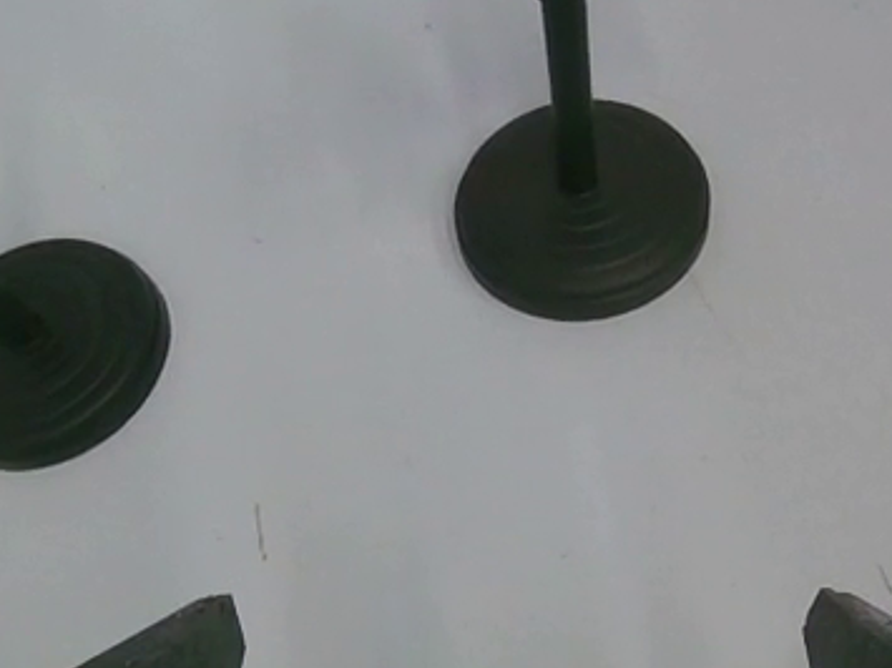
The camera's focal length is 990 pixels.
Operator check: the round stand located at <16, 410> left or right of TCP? left
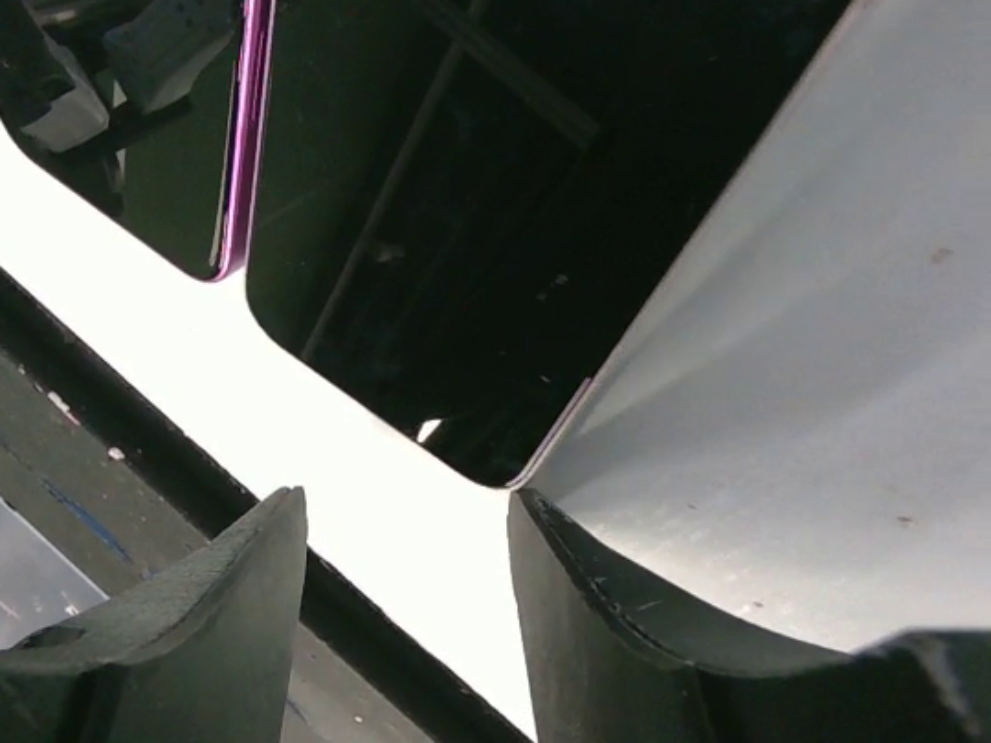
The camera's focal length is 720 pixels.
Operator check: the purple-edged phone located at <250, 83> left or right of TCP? left
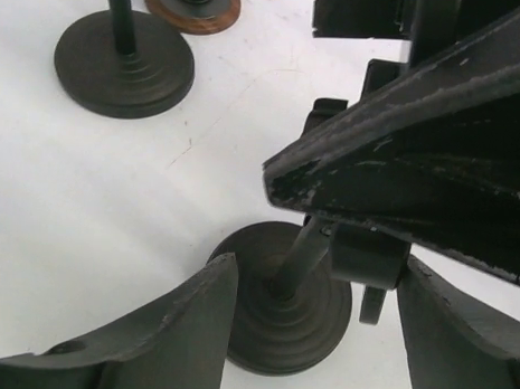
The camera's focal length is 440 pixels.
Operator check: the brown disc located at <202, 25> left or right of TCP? left
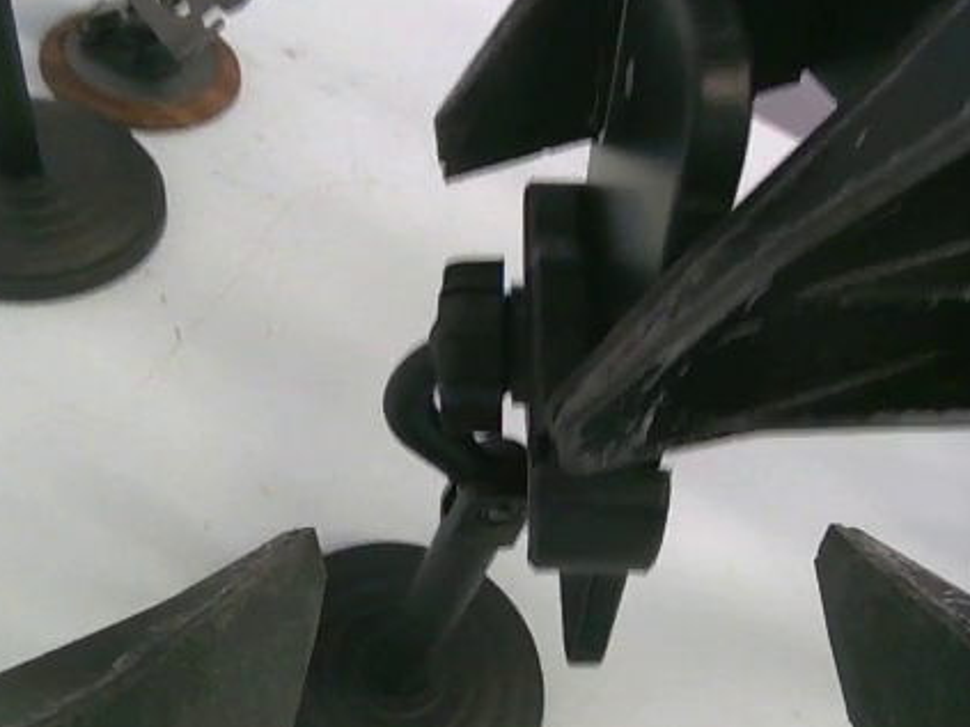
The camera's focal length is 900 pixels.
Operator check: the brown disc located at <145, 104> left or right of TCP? left
